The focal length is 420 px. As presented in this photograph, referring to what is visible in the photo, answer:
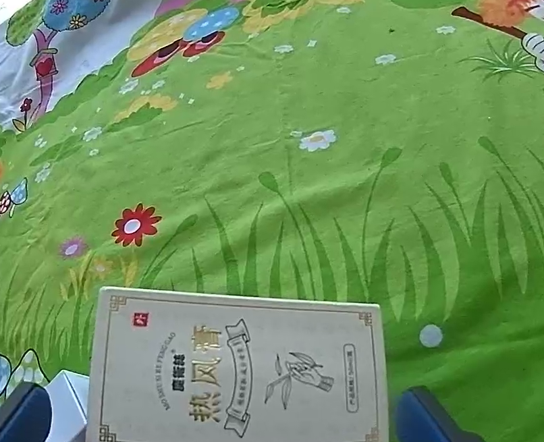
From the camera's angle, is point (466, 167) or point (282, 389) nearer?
point (282, 389)

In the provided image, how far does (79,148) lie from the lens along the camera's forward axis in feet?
1.090

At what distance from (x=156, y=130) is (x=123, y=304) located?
0.207 meters

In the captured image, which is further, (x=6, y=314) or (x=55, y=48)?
(x=55, y=48)

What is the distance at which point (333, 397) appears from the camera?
4.76 inches

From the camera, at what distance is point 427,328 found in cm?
16.7

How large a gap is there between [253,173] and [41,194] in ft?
0.686

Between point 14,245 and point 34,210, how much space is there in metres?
0.035

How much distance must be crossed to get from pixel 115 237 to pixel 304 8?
22.7cm

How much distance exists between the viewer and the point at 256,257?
0.215m

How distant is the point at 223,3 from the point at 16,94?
0.919 ft

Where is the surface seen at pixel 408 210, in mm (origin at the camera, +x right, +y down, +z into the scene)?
(66, -6, 196)

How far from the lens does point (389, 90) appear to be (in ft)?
0.769

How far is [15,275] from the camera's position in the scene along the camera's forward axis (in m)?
0.291

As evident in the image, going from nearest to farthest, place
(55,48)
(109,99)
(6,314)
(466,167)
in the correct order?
(466,167) < (6,314) < (109,99) < (55,48)

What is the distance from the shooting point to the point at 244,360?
0.391ft

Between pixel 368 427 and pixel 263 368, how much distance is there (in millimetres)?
40

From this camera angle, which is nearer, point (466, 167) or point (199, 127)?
point (466, 167)

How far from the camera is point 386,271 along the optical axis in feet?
0.611

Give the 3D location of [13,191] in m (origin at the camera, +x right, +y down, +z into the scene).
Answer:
(-0.252, -0.035, 0.352)

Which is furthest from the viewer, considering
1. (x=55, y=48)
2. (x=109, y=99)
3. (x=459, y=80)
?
(x=55, y=48)

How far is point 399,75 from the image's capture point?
0.237m

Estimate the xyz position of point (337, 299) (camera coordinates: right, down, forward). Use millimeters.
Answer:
(31, 36, 189)
